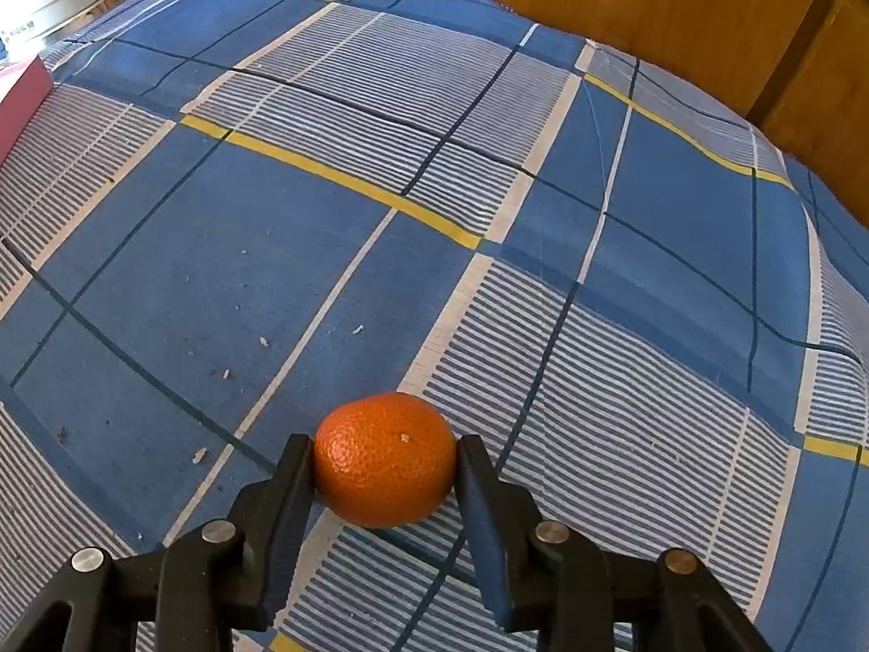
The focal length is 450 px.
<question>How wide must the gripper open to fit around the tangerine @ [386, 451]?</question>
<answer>I'd put it at 3.6 cm.</answer>
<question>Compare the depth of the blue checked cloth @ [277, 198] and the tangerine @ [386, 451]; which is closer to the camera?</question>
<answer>The tangerine, it seems.</answer>
